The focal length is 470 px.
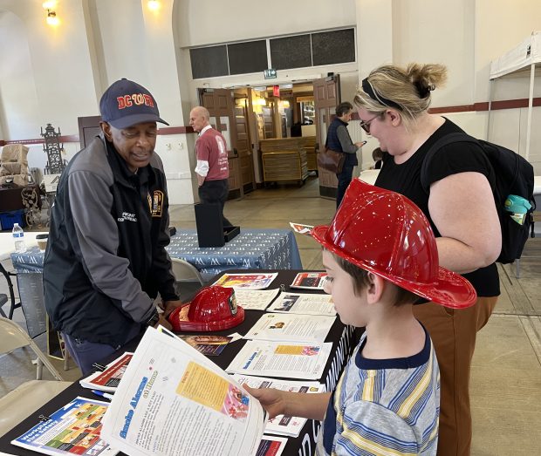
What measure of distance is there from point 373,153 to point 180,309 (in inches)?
241

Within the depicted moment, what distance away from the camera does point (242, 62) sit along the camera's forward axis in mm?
9250

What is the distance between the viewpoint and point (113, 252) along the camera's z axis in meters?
1.61

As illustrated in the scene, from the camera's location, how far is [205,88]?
29.3 ft

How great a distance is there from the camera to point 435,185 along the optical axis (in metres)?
1.33

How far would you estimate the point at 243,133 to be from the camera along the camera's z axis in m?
10.5

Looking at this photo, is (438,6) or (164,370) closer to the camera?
(164,370)

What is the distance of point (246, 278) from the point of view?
2271 millimetres

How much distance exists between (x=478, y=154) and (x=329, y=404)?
79 cm

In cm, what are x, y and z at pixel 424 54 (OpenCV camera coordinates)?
(261, -294, 799)

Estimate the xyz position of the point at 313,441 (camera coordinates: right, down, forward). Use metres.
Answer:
(0.11, 0.54, 1.20)

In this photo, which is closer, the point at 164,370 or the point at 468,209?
the point at 164,370

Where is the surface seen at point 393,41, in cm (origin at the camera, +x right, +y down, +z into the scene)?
(207, -316, 796)

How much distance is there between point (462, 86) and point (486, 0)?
131 centimetres

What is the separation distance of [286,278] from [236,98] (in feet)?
28.1

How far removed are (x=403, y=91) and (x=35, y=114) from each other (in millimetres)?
11350

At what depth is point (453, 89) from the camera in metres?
7.98

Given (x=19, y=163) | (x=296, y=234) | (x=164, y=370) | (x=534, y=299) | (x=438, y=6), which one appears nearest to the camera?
(x=164, y=370)

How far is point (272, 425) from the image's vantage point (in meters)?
1.16

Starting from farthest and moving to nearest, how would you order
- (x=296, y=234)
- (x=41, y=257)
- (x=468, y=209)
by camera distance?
(x=296, y=234) > (x=41, y=257) > (x=468, y=209)

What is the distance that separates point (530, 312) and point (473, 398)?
4.38 feet

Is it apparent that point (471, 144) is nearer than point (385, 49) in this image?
Yes

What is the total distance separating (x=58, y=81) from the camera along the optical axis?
10.0 metres
